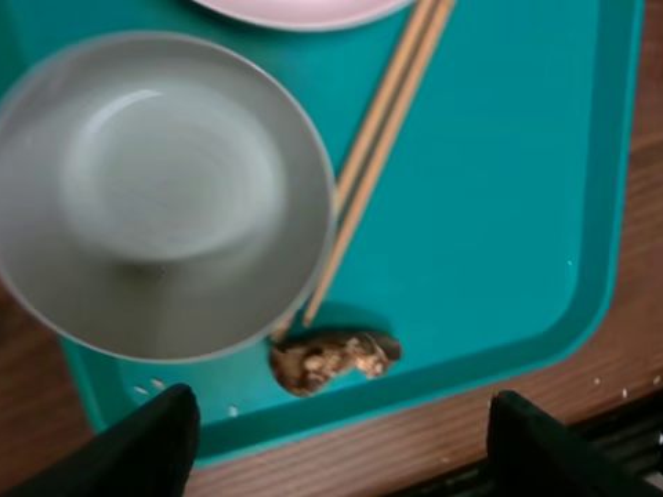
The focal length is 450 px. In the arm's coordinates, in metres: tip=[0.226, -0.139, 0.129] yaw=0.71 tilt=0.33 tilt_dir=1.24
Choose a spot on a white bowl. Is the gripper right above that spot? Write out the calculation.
White bowl: pixel (155, 221)
Going straight down, the gripper lands at: (268, 251)
Gap right in the picture ≈ -0.048 m
Gap up in the picture ≈ 0.013 m
Picture right, in the arm's axes = (cos(yaw), sin(yaw)) = (cos(0.71), sin(0.71)) = (0.758, 0.652)
Picture up, in the arm's axes = (-sin(yaw), cos(yaw)) = (-0.652, 0.758)
Move = gap right × picture right + gap up × picture up = -0.048 × (0.758, 0.652) + 0.013 × (-0.652, 0.758) = (-0.045, -0.021) m
Target = tip + move = (0.226, -0.139) + (-0.045, -0.021) = (0.181, -0.160) m
Distance to move = √((-0.045)² + (-0.021)²) = 0.050 m
Lined up (within 0.02 m)? 0.050 ≥ 0.02, so no
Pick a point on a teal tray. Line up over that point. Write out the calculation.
Teal tray: pixel (477, 269)
Going straight down, the gripper lands at: (268, 251)
Gap right in the picture ≈ 0.123 m
Gap up in the picture ≈ -0.027 m
Picture right, in the arm's axes = (cos(yaw), sin(yaw)) = (cos(0.71), sin(0.71)) = (0.758, 0.652)
Picture up, in the arm's axes = (-sin(yaw), cos(yaw)) = (-0.652, 0.758)
Move = gap right × picture right + gap up × picture up = 0.123 × (0.758, 0.652) + (-0.027) × (-0.652, 0.758) = (0.111, 0.060) m
Target = tip + move = (0.226, -0.139) + (0.111, 0.060) = (0.337, -0.079) m
Distance to move = √(0.111² + 0.060²) = 0.126 m
Lined up before the move (within 0.02 m)? 0.126 ≥ 0.02, so no
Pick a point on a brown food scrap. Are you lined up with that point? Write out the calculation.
Brown food scrap: pixel (314, 358)
Going straight down, the gripper lands at: (268, 251)
Gap right in the picture ≈ 0.020 m
Gap up in the picture ≈ -0.057 m
Picture right, in the arm's axes = (cos(yaw), sin(yaw)) = (cos(0.71), sin(0.71)) = (0.758, 0.652)
Picture up, in the arm's axes = (-sin(yaw), cos(yaw)) = (-0.652, 0.758)
Move = gap right × picture right + gap up × picture up = 0.020 × (0.758, 0.652) + (-0.057) × (-0.652, 0.758) = (0.052, -0.030) m
Target = tip + move = (0.226, -0.139) + (0.052, -0.030) = (0.278, -0.169) m
Distance to move = √(0.052² + (-0.030)²) = 0.060 m
Lined up (within 0.02 m)? 0.060 ≥ 0.02, so no
